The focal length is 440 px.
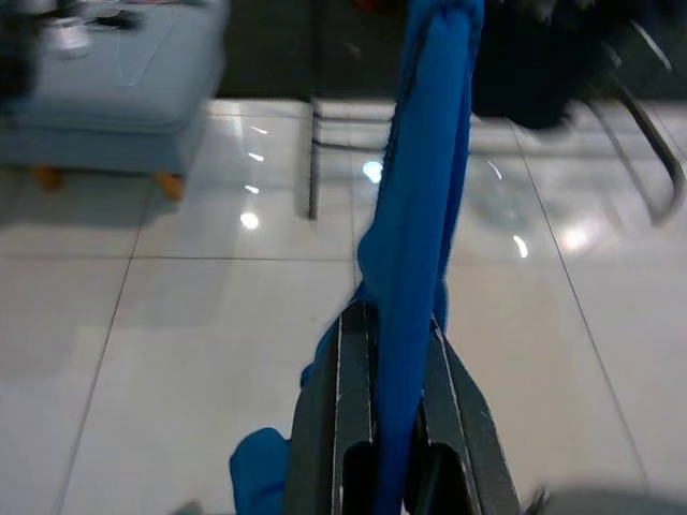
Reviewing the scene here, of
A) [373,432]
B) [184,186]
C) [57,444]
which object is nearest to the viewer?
[373,432]

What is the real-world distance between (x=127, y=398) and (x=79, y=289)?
0.28m

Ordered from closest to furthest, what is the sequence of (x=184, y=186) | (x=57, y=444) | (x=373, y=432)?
(x=373, y=432) → (x=57, y=444) → (x=184, y=186)

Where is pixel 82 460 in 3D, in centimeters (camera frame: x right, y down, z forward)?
(-47.8, 36.8, 78.0)

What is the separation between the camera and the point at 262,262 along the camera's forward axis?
1024 mm

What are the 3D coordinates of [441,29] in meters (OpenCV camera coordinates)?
(0.016, -0.039, 0.075)

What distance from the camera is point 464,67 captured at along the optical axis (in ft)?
0.25

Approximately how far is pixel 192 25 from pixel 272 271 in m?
0.58

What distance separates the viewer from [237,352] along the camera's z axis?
2.938ft

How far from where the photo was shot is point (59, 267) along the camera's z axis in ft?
3.14

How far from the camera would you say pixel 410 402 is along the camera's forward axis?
2.75 inches

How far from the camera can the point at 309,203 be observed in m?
1.14

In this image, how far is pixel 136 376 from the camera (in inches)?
33.80

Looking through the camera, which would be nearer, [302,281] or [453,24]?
[453,24]

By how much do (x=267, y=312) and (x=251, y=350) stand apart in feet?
0.30

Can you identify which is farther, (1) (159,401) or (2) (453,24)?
(1) (159,401)

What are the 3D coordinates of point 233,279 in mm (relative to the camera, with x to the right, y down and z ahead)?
(-260, 52, 989)

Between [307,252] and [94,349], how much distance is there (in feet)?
1.61

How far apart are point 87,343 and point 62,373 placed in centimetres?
6.8

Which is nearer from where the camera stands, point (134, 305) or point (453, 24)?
point (453, 24)

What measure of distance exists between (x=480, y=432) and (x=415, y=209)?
0.118 ft

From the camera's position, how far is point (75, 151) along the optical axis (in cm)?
91.1

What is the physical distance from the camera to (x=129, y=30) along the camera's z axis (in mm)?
886
